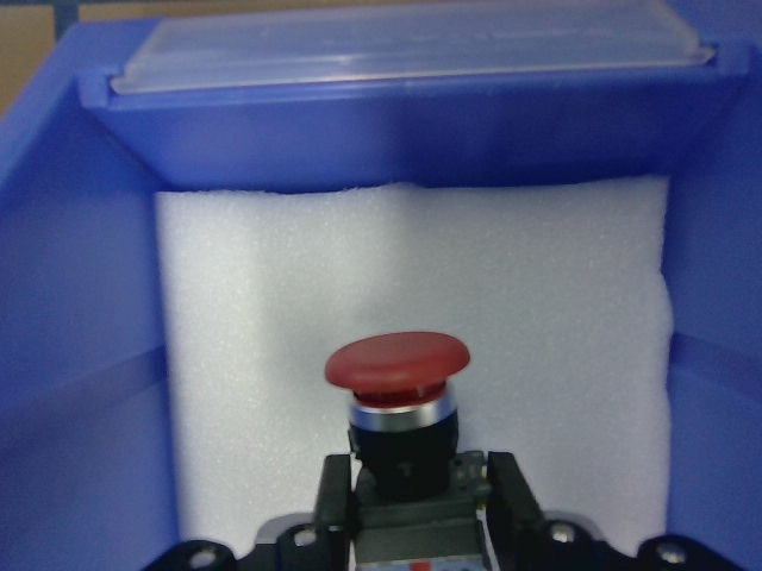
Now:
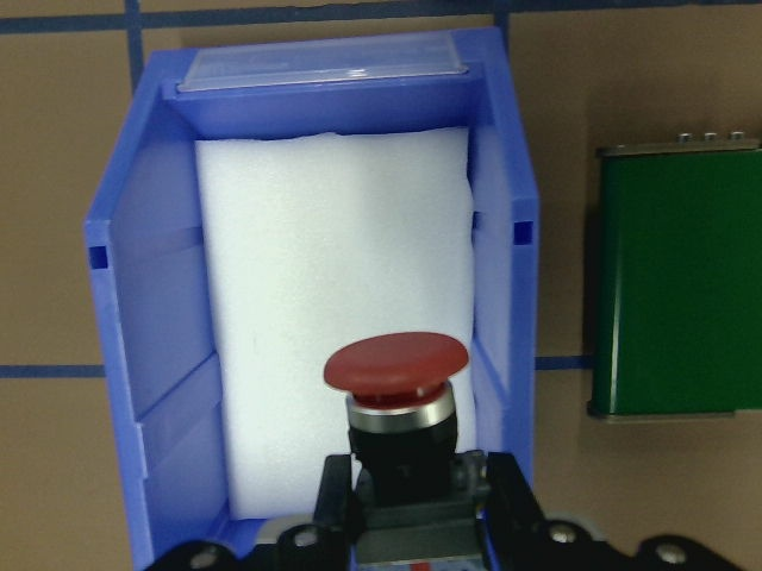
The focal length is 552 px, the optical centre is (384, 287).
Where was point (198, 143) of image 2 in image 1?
[160, 196]
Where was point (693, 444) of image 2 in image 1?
out of view
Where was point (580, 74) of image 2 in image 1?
out of view
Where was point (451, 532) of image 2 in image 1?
moved
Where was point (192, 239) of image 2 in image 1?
[136, 378]
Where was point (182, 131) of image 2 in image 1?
[128, 174]
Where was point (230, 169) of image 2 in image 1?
[217, 245]
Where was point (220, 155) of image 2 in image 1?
[201, 219]
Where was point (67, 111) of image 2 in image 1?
out of view
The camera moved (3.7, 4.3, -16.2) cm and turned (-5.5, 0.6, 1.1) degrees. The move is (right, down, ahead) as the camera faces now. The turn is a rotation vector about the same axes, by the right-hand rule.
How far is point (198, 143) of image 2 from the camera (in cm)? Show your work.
In image 1: (160, 196)
Lens distortion: small
Without the rotation = (160, 196) rotated by (5.5, -0.6, -1.1) degrees = (146, 145)
Parallax in x = 146 - 198 = -52 px
Pixels from centre = 146 - 384 = -238 px
Depth = (focal length · move right - pixels from centre · move ahead) / parallax = (552 · 3.7 - (-238) · (-16.2)) / (-52) = (2042.4 - 3855.6) / (-52) = -1813.2 / (-52) = 34.9 cm
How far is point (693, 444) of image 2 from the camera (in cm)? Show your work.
In image 1: out of view, so can't triangulate
Depth by eye ≈ 40.7 cm
